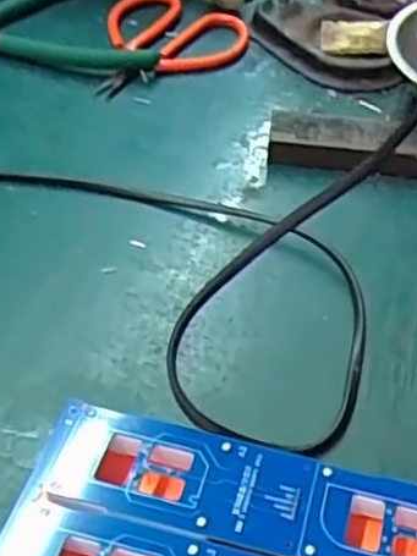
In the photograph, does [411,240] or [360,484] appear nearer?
[360,484]

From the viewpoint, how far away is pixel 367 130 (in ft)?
1.373

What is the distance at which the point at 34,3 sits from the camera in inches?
20.83

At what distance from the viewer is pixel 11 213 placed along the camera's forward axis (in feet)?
1.272

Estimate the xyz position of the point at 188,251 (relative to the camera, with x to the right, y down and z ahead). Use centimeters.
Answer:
(-0.9, -1.3, 37.2)

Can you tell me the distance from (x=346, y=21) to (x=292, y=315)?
255 millimetres

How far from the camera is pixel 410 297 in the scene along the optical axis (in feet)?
1.159

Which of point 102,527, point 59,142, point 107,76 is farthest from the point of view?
point 107,76

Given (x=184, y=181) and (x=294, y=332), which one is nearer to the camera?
(x=294, y=332)

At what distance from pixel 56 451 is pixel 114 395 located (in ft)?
0.149

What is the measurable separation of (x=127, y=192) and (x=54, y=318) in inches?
3.50

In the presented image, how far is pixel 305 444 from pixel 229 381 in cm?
4.2

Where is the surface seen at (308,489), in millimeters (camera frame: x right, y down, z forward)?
(35, 74, 261)

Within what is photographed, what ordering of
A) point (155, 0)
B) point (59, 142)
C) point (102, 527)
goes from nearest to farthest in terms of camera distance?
point (102, 527)
point (59, 142)
point (155, 0)

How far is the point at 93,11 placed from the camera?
0.537 meters

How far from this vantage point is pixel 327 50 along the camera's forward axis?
479 millimetres

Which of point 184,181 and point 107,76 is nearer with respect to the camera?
point 184,181

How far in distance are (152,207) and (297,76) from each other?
0.498ft

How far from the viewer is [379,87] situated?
1.550ft

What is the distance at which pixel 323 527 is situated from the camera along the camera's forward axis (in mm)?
251

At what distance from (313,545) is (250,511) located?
2.4 cm

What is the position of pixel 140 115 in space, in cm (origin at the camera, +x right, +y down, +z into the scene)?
(-3.8, -9.3, 45.1)

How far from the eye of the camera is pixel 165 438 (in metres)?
0.276
